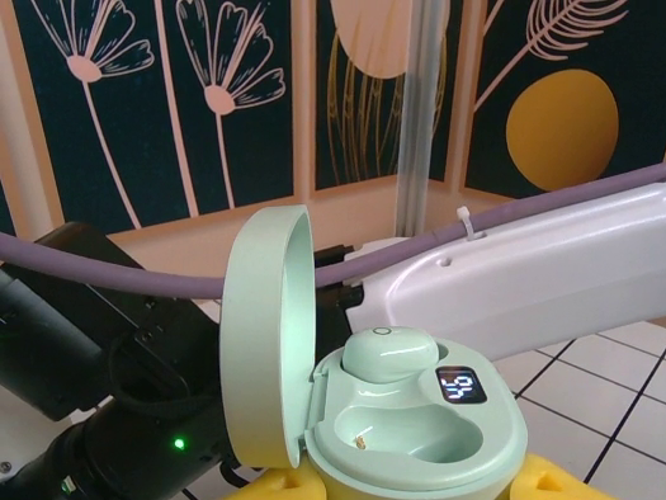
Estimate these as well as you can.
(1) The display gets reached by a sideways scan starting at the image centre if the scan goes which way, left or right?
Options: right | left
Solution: right
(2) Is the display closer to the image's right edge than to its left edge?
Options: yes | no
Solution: yes
